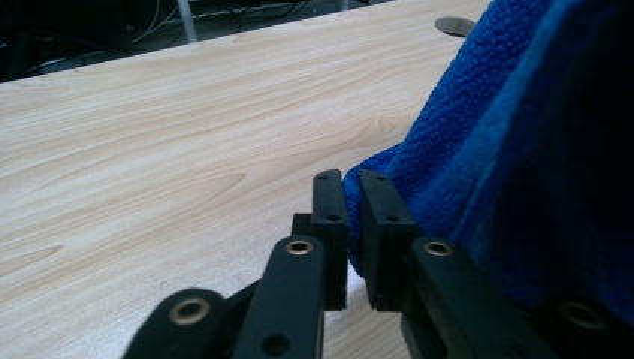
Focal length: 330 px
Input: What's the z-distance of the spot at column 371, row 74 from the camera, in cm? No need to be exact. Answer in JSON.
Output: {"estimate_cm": 28}
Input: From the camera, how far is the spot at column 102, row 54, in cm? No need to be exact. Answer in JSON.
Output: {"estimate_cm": 147}
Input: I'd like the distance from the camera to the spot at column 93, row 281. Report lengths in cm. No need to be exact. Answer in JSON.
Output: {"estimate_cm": 15}
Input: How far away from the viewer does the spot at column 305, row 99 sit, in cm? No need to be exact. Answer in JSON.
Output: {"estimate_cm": 25}
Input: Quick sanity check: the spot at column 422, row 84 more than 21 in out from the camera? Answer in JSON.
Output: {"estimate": false}
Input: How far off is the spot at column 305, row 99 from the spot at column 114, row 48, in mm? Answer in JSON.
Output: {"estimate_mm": 1325}
